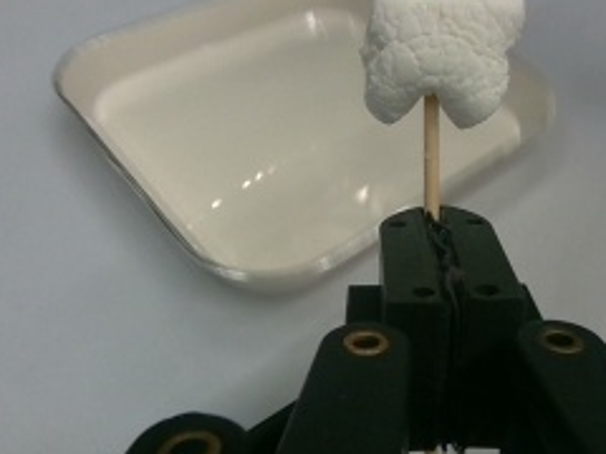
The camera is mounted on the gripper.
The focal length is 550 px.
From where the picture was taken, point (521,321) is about 3 inches away.
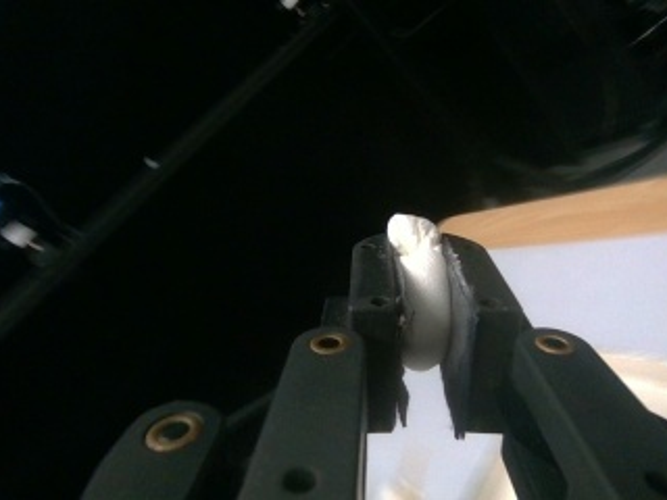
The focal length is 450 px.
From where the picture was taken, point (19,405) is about 25 inches away.
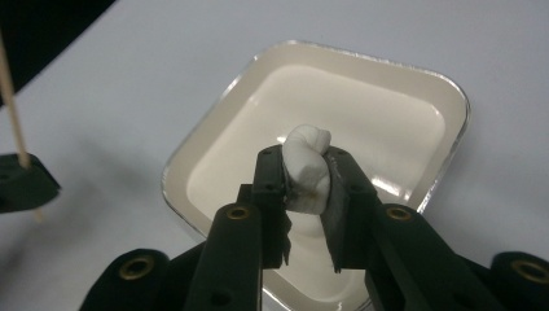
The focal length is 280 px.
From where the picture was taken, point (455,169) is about 6 inches away.
